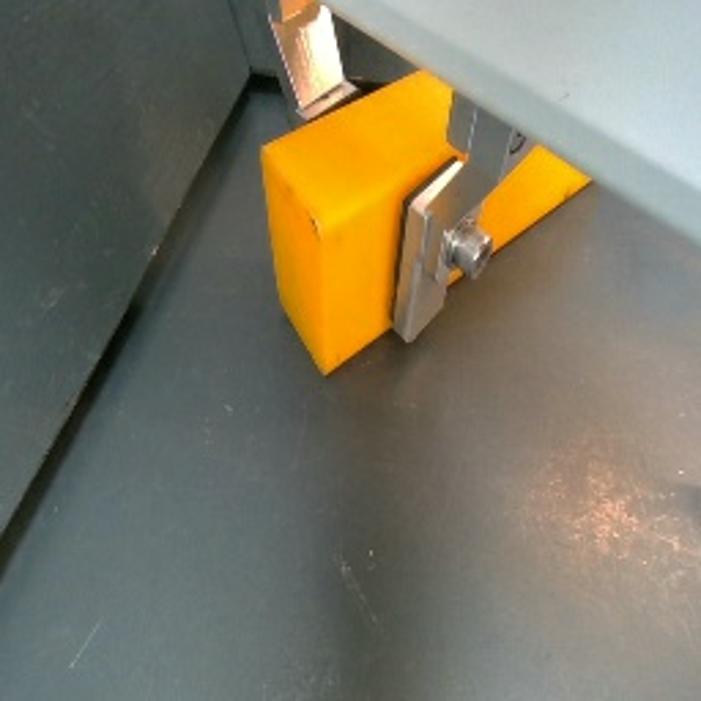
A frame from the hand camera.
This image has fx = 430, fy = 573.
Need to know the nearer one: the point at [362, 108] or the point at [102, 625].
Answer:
That would be the point at [102, 625].
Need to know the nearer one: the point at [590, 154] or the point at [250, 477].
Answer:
That would be the point at [590, 154].
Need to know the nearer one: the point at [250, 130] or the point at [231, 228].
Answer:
That would be the point at [231, 228].
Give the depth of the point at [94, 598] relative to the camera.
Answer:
That's 0.110 m.
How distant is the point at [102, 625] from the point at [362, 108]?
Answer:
It comes to 0.129 m.
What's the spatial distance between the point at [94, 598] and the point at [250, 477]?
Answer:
Somewhere around 0.045 m.
